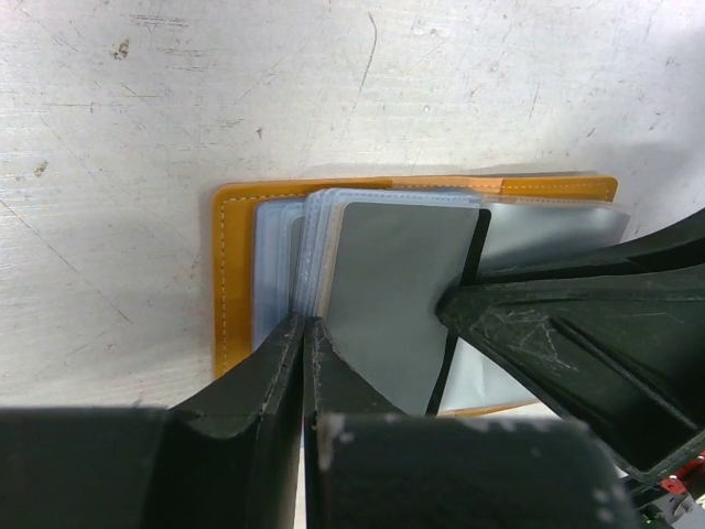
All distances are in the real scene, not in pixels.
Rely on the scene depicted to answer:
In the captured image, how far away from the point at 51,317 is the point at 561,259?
166mm

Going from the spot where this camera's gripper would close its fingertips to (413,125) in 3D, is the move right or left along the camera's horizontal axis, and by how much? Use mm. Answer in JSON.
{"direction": "right", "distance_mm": 34}

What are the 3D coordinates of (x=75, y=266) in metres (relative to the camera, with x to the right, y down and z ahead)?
(-0.074, 0.000, 0.122)

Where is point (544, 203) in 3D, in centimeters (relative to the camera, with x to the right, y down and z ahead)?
(7.0, -2.2, 17.9)

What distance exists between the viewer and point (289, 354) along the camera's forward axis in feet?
0.344

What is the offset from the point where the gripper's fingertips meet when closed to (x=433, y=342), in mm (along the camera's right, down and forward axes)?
(45, 10, 30)

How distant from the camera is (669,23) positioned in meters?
0.184

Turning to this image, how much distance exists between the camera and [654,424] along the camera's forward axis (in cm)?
15.2

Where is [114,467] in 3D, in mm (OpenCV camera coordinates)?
(-15, 13, 29)

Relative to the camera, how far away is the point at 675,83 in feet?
0.660

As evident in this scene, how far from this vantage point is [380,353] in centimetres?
17.0

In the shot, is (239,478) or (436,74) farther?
(436,74)

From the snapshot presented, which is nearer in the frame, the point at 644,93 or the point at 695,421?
the point at 695,421

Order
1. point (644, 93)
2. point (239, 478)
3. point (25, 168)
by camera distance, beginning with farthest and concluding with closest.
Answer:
1. point (644, 93)
2. point (25, 168)
3. point (239, 478)

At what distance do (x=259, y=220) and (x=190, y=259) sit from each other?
0.076ft

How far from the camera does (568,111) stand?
0.591 ft

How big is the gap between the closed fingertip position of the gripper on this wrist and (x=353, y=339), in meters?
0.022

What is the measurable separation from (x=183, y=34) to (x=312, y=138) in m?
0.043

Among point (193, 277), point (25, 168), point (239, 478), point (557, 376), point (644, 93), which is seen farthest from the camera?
point (644, 93)

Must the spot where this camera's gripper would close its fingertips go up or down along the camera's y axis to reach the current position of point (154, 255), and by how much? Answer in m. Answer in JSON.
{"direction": "up", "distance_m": 0.021}

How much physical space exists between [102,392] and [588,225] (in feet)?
0.606

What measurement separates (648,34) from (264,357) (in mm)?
183

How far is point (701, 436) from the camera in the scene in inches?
5.69

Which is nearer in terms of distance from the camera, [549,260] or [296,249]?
[296,249]

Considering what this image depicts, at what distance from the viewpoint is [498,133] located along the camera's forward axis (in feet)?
0.556

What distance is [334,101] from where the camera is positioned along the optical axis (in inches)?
5.35

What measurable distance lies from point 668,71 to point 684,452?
5.62 inches
